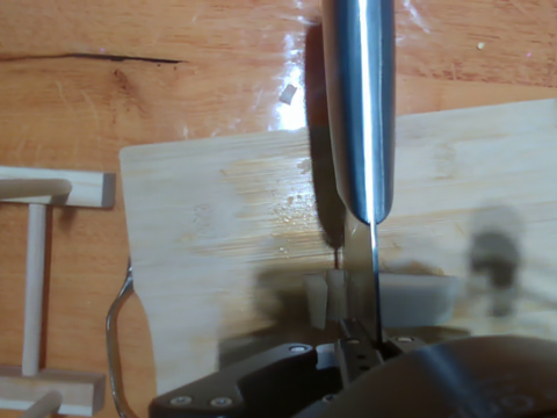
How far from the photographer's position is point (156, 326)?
0.292 meters

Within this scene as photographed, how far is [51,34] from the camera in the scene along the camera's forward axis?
303mm

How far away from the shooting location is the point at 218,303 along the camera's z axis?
11.47 inches

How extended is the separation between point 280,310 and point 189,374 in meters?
0.062

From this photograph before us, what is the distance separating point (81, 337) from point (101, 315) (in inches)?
0.69

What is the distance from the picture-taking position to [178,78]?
30.2 cm

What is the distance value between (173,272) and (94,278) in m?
0.052

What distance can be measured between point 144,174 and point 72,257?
0.069 meters

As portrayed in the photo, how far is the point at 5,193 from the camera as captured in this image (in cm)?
22.3

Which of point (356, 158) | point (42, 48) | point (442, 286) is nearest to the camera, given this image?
point (356, 158)

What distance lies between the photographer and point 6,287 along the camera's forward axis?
1.014 ft

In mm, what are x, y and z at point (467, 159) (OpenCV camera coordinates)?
(102, -27, 288)

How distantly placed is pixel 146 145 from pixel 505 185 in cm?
19.7

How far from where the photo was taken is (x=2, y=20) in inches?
11.96

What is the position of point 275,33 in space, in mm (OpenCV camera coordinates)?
(-2, -100, 300)

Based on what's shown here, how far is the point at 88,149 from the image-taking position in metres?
0.305

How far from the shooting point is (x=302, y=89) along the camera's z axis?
0.986 feet

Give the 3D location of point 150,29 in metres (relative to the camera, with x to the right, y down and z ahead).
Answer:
(-0.074, -0.103, 0.302)

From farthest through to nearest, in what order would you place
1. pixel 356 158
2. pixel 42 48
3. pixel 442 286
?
pixel 42 48 → pixel 442 286 → pixel 356 158

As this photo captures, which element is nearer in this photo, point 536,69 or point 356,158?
point 356,158

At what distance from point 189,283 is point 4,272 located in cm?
11.4

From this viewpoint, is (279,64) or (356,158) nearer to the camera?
(356,158)

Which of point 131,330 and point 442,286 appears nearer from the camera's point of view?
point 442,286
